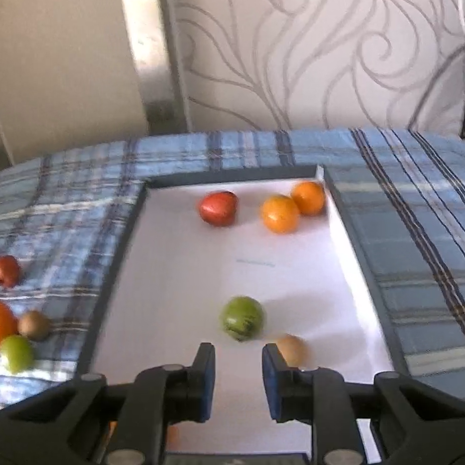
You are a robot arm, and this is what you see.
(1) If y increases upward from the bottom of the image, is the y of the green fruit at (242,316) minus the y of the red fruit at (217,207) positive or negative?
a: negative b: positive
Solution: a
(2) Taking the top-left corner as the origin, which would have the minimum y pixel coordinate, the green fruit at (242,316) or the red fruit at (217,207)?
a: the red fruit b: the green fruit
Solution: a
